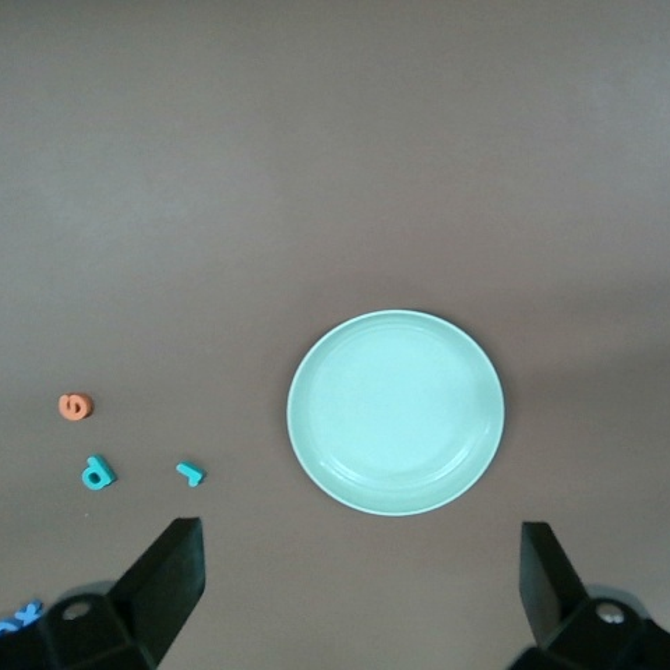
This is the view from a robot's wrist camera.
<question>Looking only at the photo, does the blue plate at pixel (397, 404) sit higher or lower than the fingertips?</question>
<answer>Higher.</answer>
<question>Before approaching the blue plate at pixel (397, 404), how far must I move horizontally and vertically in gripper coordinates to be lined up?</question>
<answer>9 mm right and 44 mm down.</answer>
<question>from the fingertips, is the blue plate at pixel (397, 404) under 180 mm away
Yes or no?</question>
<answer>No.</answer>
